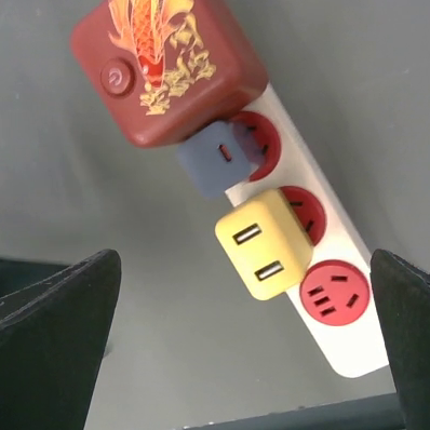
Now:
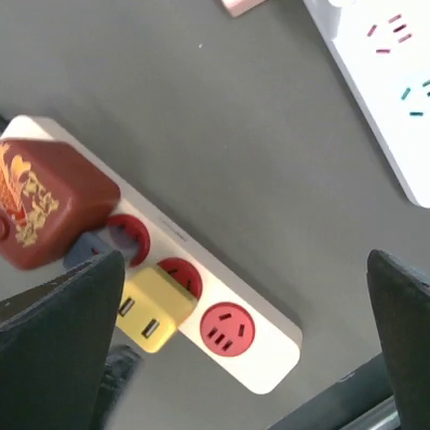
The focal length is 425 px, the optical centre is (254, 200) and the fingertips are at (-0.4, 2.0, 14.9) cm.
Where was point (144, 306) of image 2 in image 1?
[272, 241]
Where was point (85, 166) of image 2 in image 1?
[240, 35]
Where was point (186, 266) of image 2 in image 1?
[313, 202]
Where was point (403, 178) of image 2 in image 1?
out of view
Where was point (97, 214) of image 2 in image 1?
[235, 103]
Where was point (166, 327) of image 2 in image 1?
[291, 276]
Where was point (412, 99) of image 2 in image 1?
out of view
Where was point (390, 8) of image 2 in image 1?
out of view
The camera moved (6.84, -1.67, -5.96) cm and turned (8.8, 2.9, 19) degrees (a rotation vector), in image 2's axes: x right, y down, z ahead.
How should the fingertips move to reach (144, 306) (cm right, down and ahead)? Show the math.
In image 1: (272, 241)
Lens distortion: small
Corrected for the turn = (272, 241) rotated by (-8.8, -2.9, -19) degrees = (275, 302)
Disparity in x = 275 - 144 = 131 px
Pixels from centre = 275 - 254 = 21 px
Depth = (focal length * move right - pixels from centre * move ahead) / disparity = (425 * 6.84 - 21 * (-5.96)) / 131 = (2907 - (-125.16)) / 131 = 3032.16 / 131 = 23.1 cm
Right of the camera = (x - centre x) * depth / focal length = (144 - 254) * 23.1 / 425 = -6.0 cm
Down from the camera = (y - centre y) * depth / focal length = (306 - 200) * 23.1 / 425 = 5.8 cm
Offset = (right, down, depth) - fingertips = (-6.0, 5.8, 23.1) - (-0.4, 2.0, 14.9) = (-5.6, 3.8, 8.2) cm
Between the fingers? no
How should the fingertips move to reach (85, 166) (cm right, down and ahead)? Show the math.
In image 1: (240, 35)
Lens distortion: small
Corrected for the turn = (240, 35) rotated by (-8.8, -2.9, -19) degrees = (179, 121)
Disparity in x = 179 - 85 = 94 px
Pixels from centre = 179 - 254 = -75 px
Depth = (focal length * move right - pixels from centre * move ahead) / disparity = (425 * 6.84 - (-75) * (-5.96)) / 94 = (2907 - 447) / 94 = 2460 / 94 = 26.2 cm
Right of the camera = (x - centre x) * depth / focal length = (85 - 254) * 26.2 / 425 = -10.4 cm
Down from the camera = (y - centre y) * depth / focal length = (166 - 200) * 26.2 / 425 = -2.1 cm
Offset = (right, down, depth) - fingertips = (-10.4, -2.1, 26.2) - (-0.4, 2.0, 14.9) = (-10.0, -4.1, 11.3) cm
Between the fingers? no
